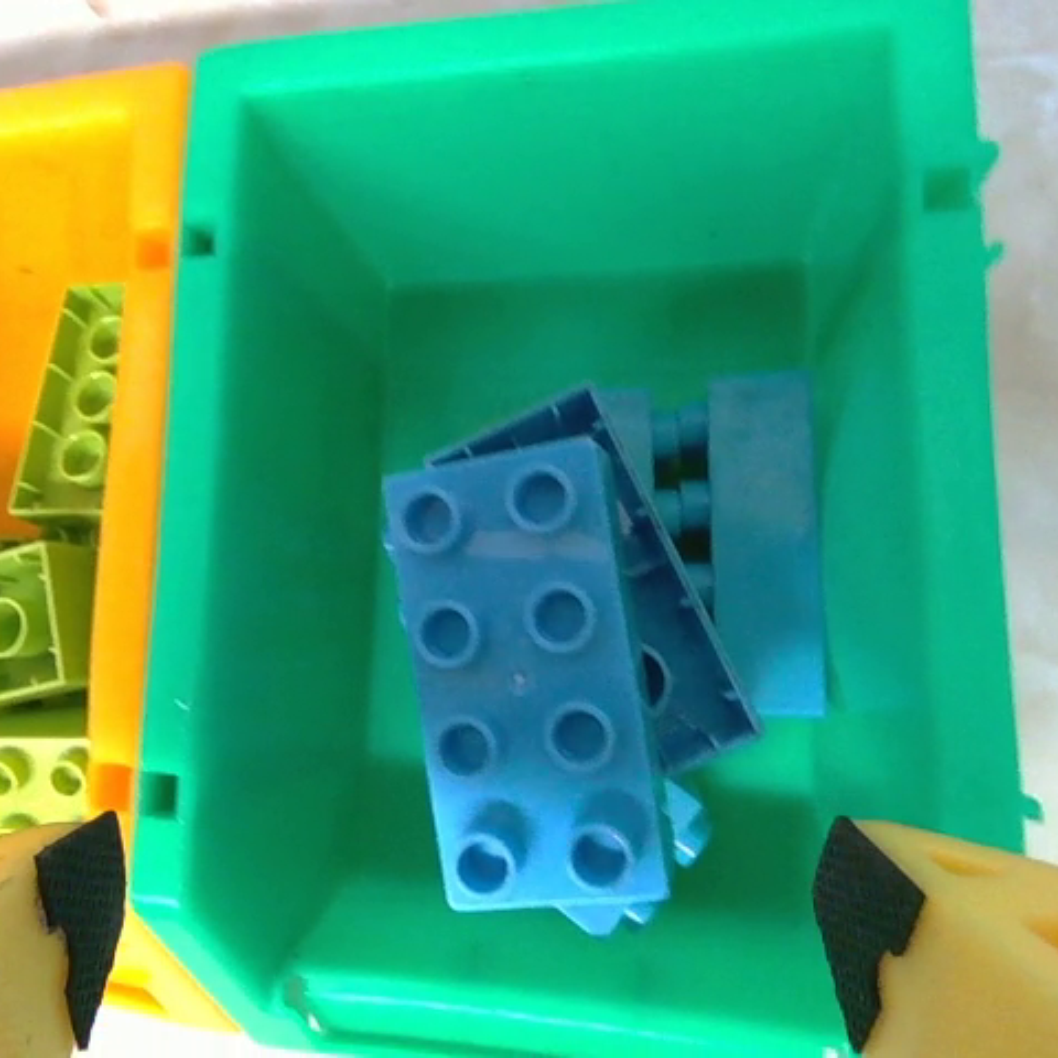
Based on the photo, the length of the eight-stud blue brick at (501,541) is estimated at 6.3 centimeters.
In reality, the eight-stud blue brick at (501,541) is 3.1 centimeters wide.
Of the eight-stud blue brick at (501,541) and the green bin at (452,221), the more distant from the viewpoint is the green bin.
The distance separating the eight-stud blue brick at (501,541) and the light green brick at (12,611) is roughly 12.9 centimeters.
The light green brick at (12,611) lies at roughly 19.3 centimeters from the camera.
